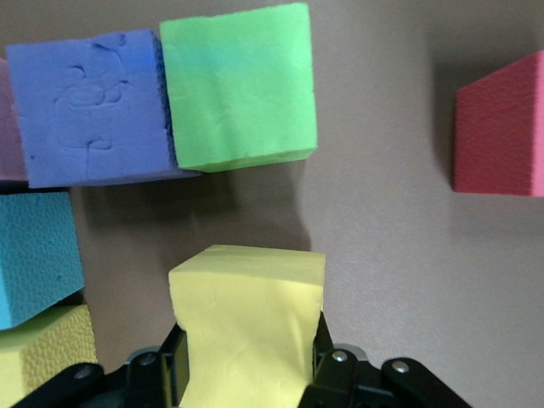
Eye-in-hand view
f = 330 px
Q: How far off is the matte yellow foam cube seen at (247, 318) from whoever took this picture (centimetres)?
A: Estimated at 13.4 cm.
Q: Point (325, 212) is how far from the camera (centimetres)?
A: 19.7 cm, roughly.
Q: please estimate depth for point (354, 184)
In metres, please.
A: About 0.196 m.
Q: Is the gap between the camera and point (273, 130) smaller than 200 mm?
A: yes
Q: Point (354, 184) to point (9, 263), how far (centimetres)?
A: The distance is about 17.8 cm.
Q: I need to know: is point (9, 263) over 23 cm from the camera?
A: no
